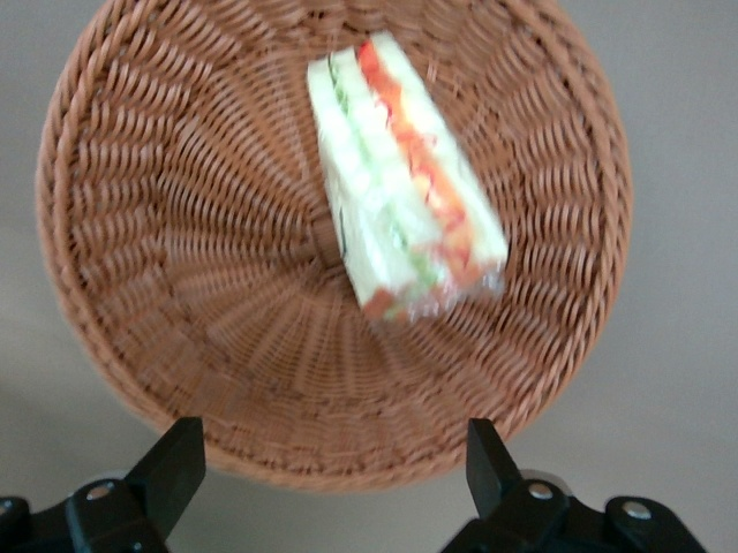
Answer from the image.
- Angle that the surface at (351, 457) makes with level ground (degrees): 58
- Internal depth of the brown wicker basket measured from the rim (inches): 1.8
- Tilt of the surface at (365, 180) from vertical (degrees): 42
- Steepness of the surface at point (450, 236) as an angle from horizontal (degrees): 30
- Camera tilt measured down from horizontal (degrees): 75
